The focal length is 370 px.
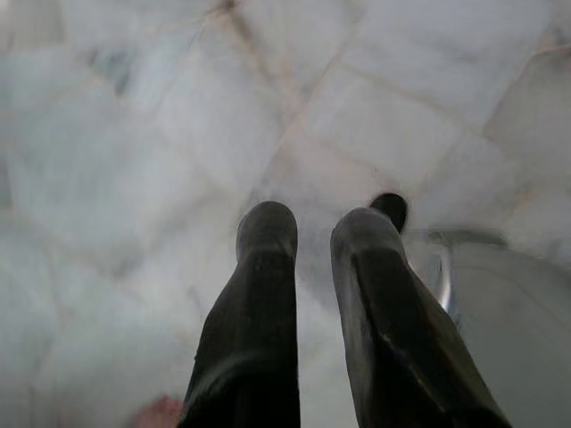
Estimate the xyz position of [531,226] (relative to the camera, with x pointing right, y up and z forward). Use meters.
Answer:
(0.436, -0.025, 0.644)

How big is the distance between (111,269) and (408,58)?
67.1 centimetres

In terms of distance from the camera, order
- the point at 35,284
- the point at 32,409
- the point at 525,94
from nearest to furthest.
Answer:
the point at 525,94, the point at 35,284, the point at 32,409

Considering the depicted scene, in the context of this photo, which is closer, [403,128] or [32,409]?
[403,128]

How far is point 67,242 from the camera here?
0.692 metres

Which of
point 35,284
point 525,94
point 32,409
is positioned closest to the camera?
point 525,94

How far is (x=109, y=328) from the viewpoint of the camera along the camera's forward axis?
0.712 m

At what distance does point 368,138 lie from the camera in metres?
0.650

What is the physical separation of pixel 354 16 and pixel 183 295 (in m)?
0.598

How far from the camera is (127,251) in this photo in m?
0.685

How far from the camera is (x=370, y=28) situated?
2.124 ft

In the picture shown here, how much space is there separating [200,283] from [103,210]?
227 mm

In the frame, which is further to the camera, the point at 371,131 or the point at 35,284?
the point at 35,284

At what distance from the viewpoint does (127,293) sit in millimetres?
693

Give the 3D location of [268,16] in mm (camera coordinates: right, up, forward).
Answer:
(-32, 353, 652)

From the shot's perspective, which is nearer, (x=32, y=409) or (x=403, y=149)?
(x=403, y=149)

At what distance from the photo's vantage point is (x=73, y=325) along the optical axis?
724mm

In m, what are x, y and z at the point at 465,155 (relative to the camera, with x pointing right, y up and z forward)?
(0.318, 0.102, 0.646)

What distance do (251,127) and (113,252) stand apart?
1.145ft

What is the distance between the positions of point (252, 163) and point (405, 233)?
0.301 metres

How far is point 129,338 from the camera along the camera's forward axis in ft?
2.329

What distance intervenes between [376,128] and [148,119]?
1.354 ft

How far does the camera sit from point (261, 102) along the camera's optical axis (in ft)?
2.151
